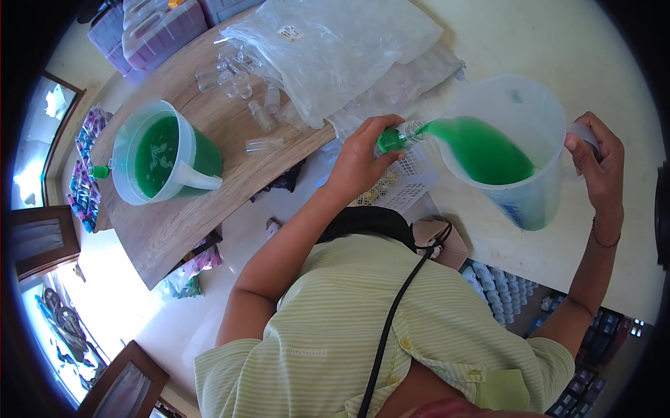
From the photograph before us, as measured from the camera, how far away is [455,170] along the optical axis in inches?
7.86

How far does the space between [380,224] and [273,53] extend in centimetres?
45.0

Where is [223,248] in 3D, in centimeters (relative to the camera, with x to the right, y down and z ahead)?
(-71.6, 20.1, 114.2)

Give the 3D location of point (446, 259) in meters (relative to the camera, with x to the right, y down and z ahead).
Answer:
(0.687, 0.293, 1.289)

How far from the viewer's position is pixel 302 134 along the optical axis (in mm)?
511

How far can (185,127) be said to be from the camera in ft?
0.825

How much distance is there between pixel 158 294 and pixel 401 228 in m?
1.224

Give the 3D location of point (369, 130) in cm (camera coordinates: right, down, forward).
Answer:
(3.5, -11.1, 26.7)

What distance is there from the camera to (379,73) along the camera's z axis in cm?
39.7

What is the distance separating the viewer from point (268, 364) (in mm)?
142

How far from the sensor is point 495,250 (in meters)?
0.972

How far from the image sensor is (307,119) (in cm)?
43.3

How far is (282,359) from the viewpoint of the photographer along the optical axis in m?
0.140

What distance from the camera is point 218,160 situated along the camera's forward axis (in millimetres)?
446
